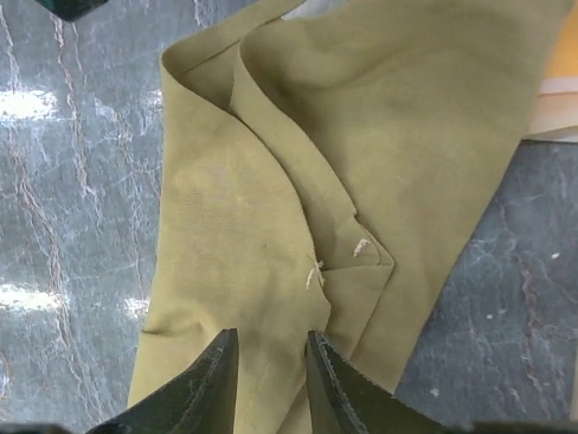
Checking alignment with the olive fabric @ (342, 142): does the arm go left or right?
right
How far forward, along the gripper's axis, is the olive fabric from the tips of the jaws, in cm?
5.3
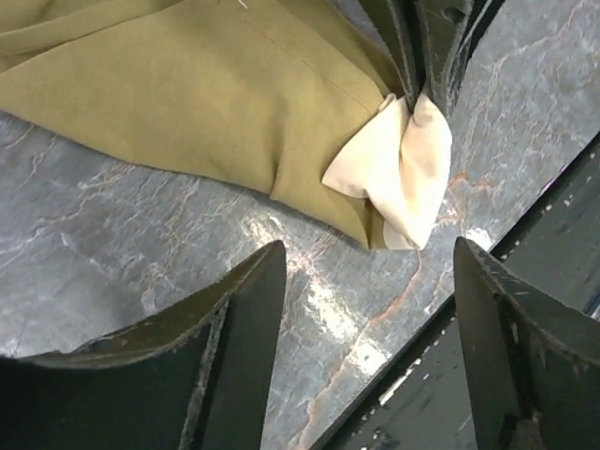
Checking alignment with the olive fabric @ (167, 59): does the arm go left or right?
left
How far forward, along the gripper's axis, is the olive fabric @ (167, 59) from the tips of the jaws, in cm?
8.1
